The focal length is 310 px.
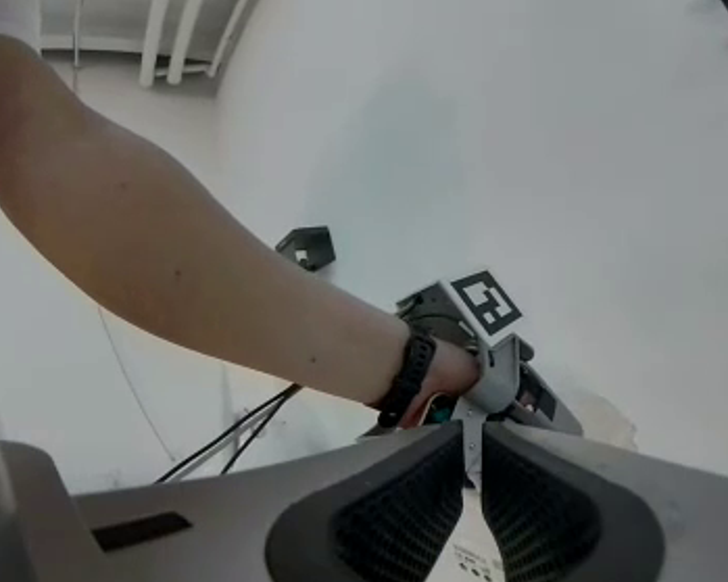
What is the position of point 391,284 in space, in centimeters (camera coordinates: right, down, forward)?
(6.4, -1.5, 76.6)

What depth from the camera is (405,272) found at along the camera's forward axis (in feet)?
2.349

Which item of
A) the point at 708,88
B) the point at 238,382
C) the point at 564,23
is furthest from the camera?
the point at 238,382

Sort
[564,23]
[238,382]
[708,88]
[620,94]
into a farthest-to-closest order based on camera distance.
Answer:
[238,382] → [564,23] → [620,94] → [708,88]

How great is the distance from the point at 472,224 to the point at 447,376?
38.7 centimetres

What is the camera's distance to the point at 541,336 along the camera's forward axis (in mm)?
461

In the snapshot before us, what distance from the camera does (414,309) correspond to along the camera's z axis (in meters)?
0.289

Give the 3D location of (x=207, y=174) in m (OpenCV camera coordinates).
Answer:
(-1.078, -0.743, 2.060)

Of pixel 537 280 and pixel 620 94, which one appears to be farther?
pixel 537 280

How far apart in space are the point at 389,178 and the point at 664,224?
0.574m

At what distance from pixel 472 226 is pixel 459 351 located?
1.207 ft

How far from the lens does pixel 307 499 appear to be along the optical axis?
0.228ft

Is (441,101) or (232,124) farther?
(232,124)

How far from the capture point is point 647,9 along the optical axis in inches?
8.41

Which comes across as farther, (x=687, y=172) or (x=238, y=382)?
(x=238, y=382)

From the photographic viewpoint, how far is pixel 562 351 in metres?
0.432

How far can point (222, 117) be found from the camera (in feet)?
6.439

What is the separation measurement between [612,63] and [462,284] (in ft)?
1.343

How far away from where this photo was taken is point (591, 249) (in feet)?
1.206

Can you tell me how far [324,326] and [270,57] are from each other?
1538 millimetres

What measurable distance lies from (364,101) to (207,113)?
1.943 m

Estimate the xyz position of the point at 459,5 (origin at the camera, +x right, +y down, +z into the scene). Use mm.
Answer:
(149, -576, 468)

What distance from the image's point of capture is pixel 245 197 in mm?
1630
